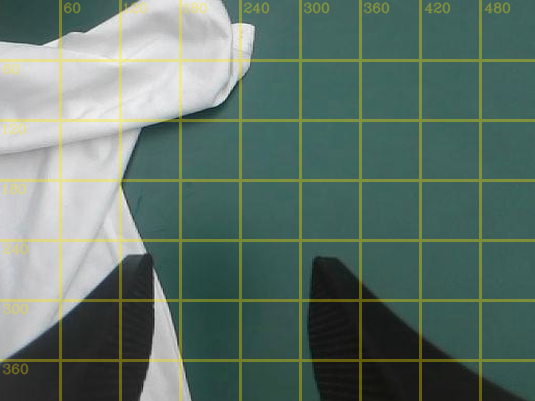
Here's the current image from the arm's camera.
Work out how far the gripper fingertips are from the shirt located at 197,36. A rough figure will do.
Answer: 28 cm.
